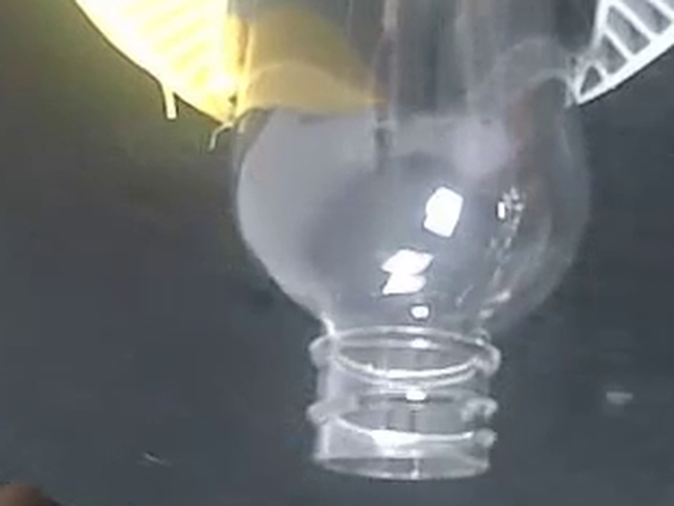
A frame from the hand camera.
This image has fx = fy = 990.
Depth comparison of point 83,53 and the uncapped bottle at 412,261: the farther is point 83,53.
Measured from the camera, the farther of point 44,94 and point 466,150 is point 44,94.
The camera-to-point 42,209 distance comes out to 29.5cm.
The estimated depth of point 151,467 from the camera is 37.1cm.
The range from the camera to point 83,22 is 24.8cm.
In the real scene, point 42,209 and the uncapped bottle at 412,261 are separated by 21.6cm, point to point.
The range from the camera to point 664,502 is 29.6cm.
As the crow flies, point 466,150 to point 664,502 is 23.1cm.
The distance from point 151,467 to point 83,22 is 18.4cm.
